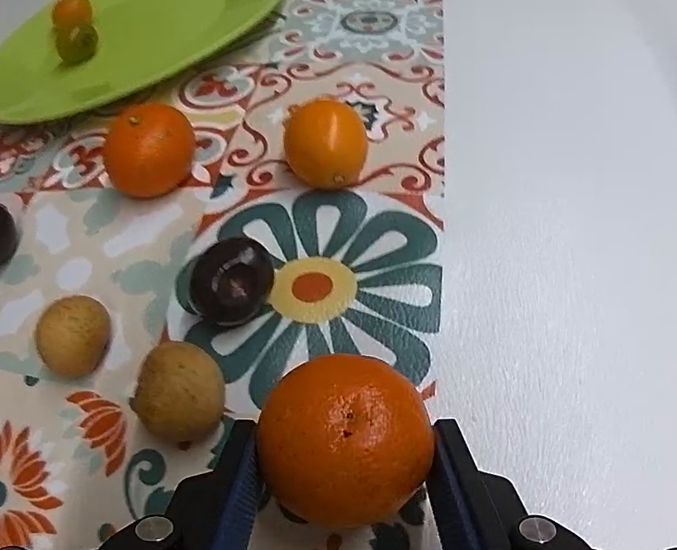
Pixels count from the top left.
Input: Depth to the spot at pixel (603, 510), please. In cm, please.
Output: 12.2 centimeters.
Input: Depth to the spot at pixel (543, 255), please. In cm, please.
Output: 17.2 centimeters.
Input: Depth to the spot at pixel (546, 307), please. In cm, please.
Output: 16.0 centimeters.
Input: Depth to the spot at pixel (267, 299), please. In cm, please.
Output: 17.0 centimeters.
Input: Depth to the spot at pixel (248, 215), please. In cm, please.
Output: 19.1 centimeters.
